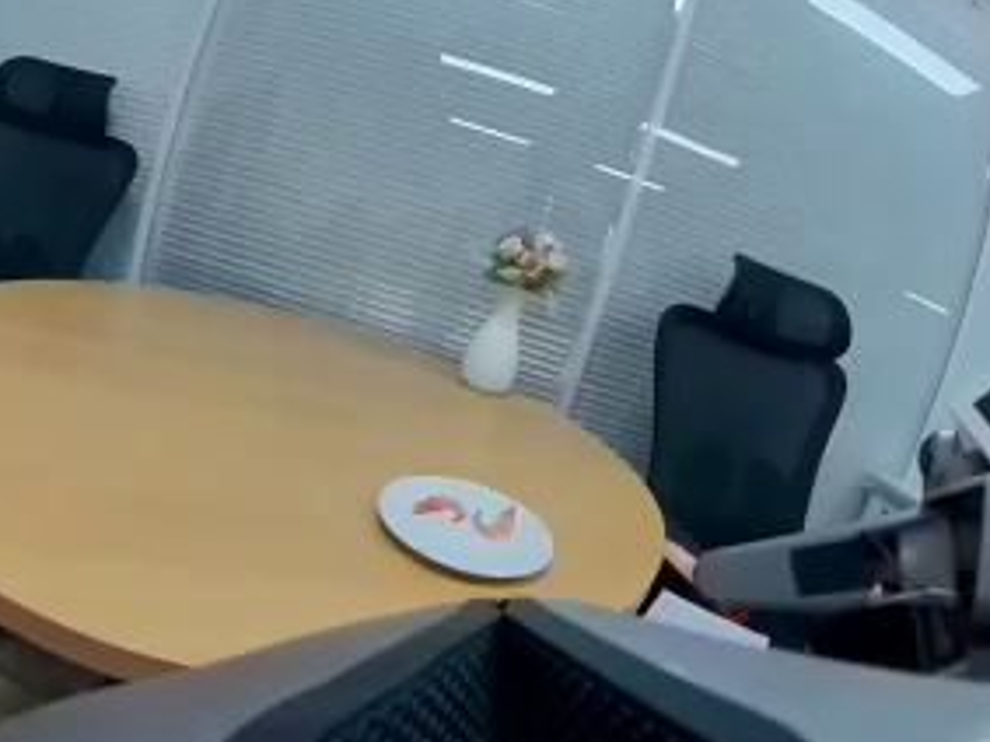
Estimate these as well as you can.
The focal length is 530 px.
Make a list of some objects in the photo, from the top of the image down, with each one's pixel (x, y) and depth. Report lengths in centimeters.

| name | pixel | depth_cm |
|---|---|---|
| white flower vase | [491, 358] | 94.7 |
| black office chair | [750, 390] | 102.3 |
| white plate | [453, 544] | 39.5 |

